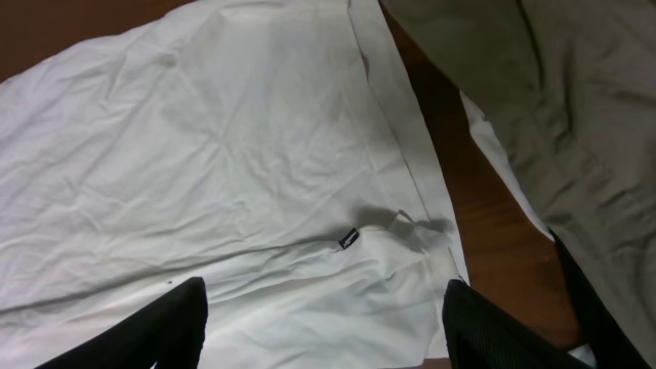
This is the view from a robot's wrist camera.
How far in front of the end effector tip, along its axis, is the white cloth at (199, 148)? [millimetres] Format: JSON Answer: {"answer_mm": 220}
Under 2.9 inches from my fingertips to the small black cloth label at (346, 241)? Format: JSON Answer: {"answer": false}
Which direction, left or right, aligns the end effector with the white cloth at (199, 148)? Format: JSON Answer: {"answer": "left"}
